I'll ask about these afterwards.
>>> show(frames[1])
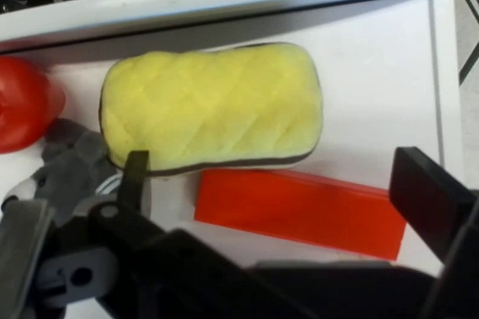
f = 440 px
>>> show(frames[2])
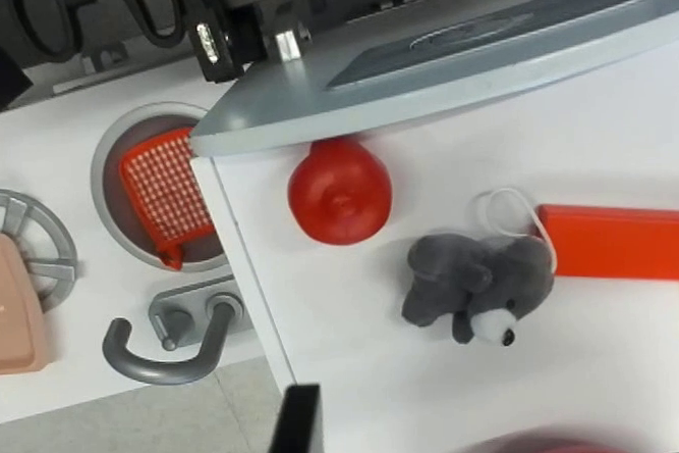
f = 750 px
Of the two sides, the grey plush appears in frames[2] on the right.
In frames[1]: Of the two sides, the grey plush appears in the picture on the left.
